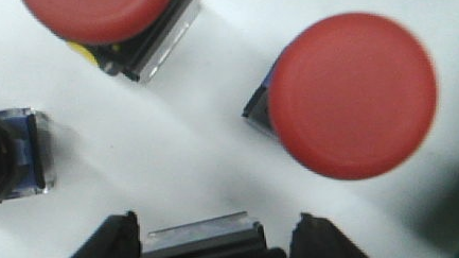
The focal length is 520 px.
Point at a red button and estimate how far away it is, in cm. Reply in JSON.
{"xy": [353, 87], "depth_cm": 11.7}
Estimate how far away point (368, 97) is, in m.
0.118
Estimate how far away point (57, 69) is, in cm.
19.3
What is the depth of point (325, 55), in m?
0.117
